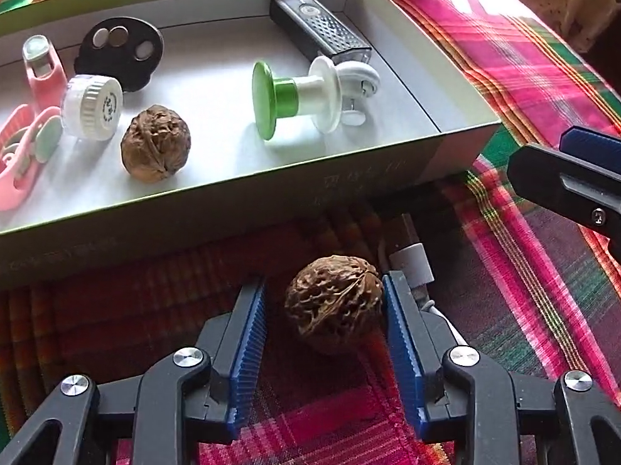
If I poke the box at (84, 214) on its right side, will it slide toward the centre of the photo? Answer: no
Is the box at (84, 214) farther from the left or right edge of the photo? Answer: right
